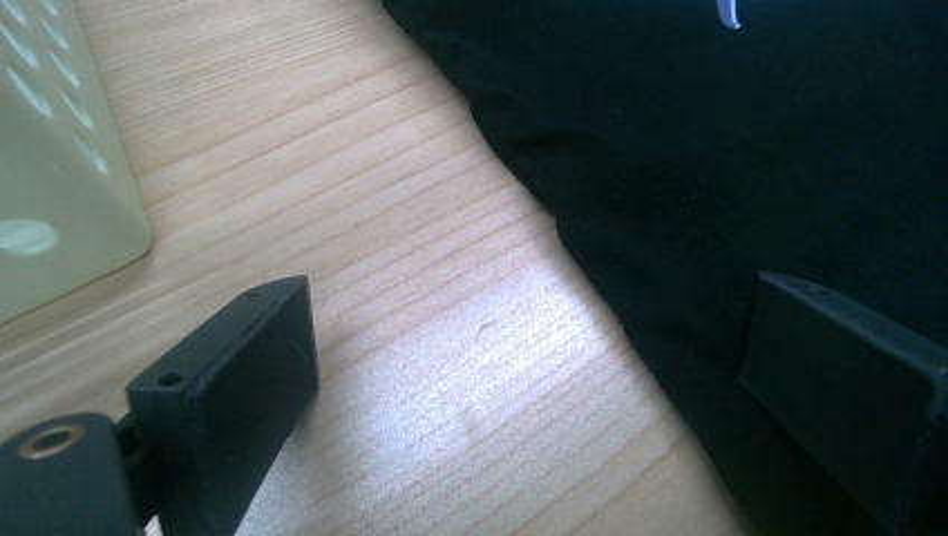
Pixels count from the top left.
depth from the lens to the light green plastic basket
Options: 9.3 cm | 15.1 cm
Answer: 9.3 cm
